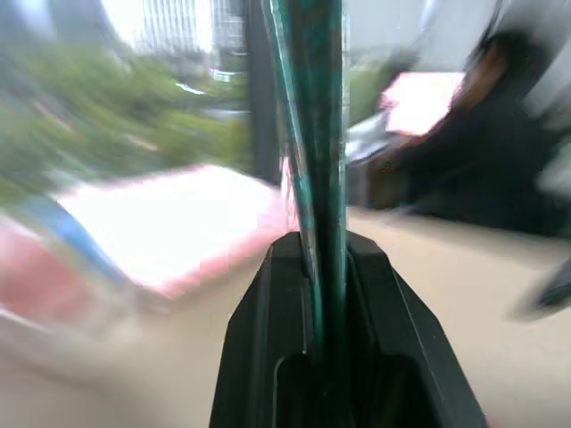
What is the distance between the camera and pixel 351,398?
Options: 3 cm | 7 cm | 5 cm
7 cm
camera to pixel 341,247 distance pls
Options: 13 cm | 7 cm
7 cm
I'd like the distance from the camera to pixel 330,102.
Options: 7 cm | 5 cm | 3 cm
7 cm
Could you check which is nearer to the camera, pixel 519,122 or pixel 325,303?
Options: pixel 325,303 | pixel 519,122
pixel 325,303
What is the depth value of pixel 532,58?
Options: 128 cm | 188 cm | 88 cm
88 cm
